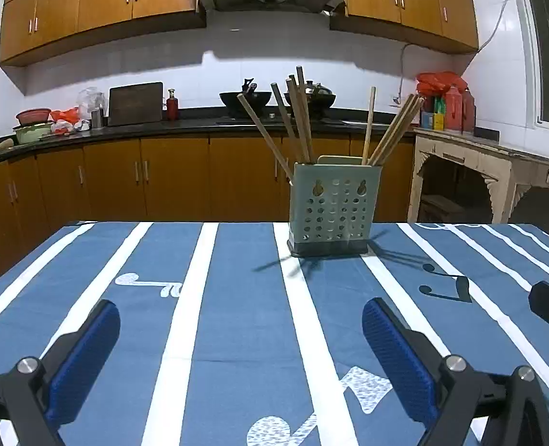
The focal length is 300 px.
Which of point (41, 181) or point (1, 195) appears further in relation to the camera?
point (41, 181)

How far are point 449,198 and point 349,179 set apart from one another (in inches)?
56.49

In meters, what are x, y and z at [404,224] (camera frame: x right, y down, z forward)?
(0.282, 0.004, 0.595)

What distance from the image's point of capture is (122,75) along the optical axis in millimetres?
1778

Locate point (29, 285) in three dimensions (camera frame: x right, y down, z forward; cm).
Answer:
(-35.2, 9.4, 31.1)

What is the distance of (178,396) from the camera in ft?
0.678

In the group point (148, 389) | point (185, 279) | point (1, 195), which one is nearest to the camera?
point (148, 389)

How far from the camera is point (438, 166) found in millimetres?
1598

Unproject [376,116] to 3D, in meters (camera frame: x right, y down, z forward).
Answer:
(0.788, -0.803, 2.052)

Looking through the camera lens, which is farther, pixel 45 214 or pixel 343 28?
pixel 343 28

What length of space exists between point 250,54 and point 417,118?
1323 mm

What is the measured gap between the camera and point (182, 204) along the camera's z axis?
1600 millimetres

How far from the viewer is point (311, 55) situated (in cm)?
187.0

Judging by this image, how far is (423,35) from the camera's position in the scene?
5.241 ft

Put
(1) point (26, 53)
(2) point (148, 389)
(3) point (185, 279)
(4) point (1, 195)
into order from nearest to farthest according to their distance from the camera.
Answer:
1. (2) point (148, 389)
2. (3) point (185, 279)
3. (4) point (1, 195)
4. (1) point (26, 53)

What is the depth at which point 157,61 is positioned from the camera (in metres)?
1.781

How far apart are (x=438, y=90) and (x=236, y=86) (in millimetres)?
1501

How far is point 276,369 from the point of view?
24.7 cm

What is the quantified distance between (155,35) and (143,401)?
7.429 feet

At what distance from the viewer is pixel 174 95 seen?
1882mm

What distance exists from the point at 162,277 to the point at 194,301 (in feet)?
0.242

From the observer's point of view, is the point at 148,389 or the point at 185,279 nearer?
the point at 148,389

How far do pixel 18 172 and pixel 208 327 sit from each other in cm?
174.3
